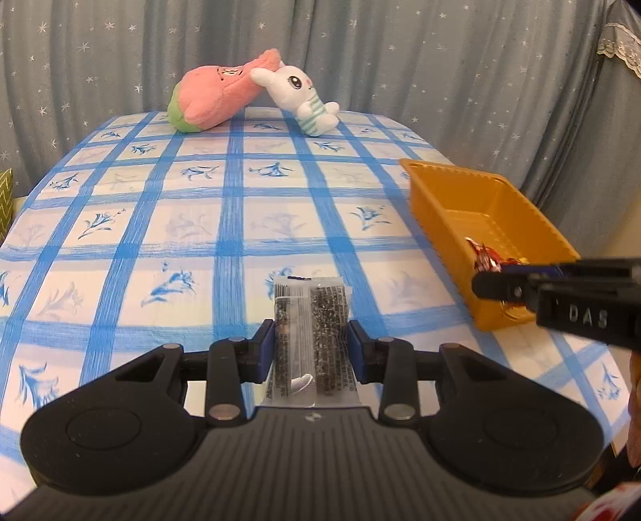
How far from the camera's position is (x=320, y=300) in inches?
6.03

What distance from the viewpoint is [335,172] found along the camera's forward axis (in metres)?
0.444

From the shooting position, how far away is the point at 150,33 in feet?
1.696

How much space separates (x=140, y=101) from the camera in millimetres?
620

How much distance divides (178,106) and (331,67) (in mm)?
427

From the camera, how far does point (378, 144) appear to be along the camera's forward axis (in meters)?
0.572

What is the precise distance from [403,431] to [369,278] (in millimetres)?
243

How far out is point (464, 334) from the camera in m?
0.251

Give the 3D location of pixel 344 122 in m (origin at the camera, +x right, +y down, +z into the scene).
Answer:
(0.076, -0.314, 0.666)

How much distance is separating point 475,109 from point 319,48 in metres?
0.627

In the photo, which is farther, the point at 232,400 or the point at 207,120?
the point at 207,120

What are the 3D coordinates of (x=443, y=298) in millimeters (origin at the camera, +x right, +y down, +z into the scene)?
(133, 46, 283)

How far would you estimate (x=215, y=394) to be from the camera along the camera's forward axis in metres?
0.067

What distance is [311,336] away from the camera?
0.459 ft

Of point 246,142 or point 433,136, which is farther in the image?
point 433,136

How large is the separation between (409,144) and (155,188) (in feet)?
1.705

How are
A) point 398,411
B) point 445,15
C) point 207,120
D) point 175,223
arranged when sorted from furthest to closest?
point 445,15, point 207,120, point 175,223, point 398,411
